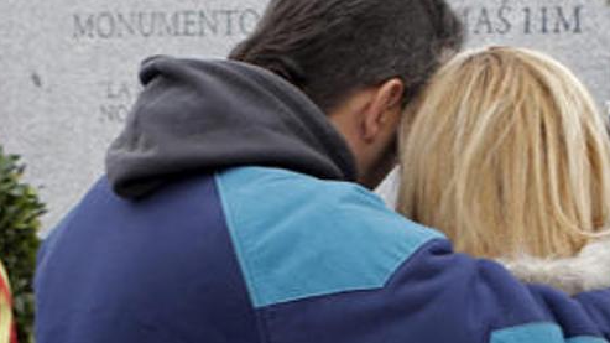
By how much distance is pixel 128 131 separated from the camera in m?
1.63

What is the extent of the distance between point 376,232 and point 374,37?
323 mm

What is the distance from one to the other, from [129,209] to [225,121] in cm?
14

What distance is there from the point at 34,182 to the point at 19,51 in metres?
0.64

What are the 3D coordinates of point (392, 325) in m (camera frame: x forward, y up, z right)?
(1.41, -0.14, 0.08)

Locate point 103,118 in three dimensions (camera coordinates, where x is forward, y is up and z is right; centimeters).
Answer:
(712, 25, -94)

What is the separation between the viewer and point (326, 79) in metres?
1.71

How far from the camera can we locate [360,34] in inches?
66.8

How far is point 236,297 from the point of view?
1.47m

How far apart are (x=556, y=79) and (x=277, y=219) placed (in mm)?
362

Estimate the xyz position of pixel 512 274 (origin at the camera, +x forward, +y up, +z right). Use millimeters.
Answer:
(1508, -101, 203)

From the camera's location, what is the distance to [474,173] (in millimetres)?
1595

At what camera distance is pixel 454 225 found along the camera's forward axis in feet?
5.27

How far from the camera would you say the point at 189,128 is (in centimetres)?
156

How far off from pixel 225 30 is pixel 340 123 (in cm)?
500

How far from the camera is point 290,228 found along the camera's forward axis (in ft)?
4.79

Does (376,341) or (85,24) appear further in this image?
(85,24)

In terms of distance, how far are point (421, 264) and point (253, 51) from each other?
1.32 ft

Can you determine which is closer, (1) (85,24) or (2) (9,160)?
(2) (9,160)

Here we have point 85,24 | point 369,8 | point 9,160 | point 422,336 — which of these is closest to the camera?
point 422,336

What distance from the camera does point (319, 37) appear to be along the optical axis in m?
1.69

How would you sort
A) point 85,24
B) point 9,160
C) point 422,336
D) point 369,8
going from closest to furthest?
point 422,336 < point 369,8 < point 9,160 < point 85,24
